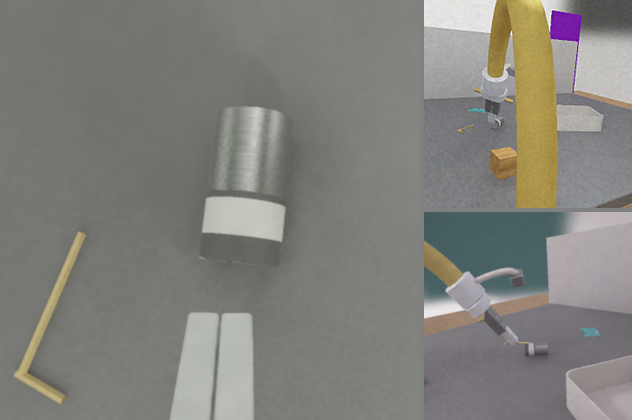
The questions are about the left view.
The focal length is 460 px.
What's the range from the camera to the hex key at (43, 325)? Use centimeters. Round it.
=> 22 centimeters.
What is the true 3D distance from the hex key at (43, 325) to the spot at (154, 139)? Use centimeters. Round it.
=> About 10 centimeters apart.
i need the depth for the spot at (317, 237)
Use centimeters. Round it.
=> It's 19 centimeters away.
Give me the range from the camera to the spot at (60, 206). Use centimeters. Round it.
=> Depth: 23 centimeters.
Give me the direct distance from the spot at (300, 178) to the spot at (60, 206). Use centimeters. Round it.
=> Approximately 12 centimeters.
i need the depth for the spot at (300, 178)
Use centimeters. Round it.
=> I'd say 20 centimeters.
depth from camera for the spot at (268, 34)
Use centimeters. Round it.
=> Roughly 21 centimeters from the viewpoint.
